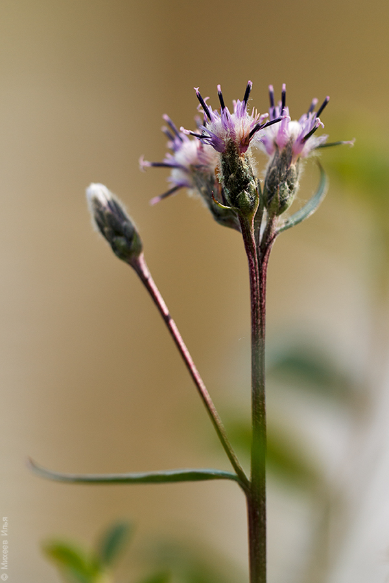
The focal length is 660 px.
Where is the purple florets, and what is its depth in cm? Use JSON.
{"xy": [229, 124], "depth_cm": 10.5}
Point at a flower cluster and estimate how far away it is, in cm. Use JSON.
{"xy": [233, 160], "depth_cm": 10.4}
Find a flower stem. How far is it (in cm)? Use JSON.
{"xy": [189, 364], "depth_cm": 10.6}
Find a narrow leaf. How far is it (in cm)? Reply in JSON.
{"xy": [135, 477], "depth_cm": 10.0}
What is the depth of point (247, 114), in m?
0.11
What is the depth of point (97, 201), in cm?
12.7
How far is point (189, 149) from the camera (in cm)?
12.4
